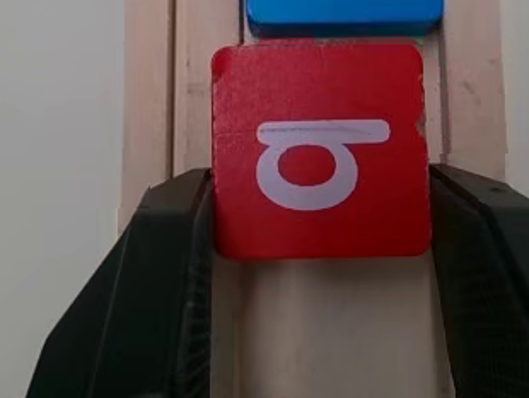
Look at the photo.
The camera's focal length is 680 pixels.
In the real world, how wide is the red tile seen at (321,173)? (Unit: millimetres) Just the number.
28
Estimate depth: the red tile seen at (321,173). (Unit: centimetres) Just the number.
8.9
